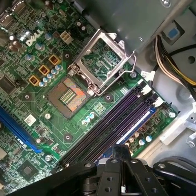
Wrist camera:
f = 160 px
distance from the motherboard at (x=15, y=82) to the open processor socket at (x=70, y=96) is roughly 7 cm
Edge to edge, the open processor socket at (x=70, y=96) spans 4 cm.
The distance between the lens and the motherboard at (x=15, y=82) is 20 cm.
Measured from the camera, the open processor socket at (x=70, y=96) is 21 cm away.
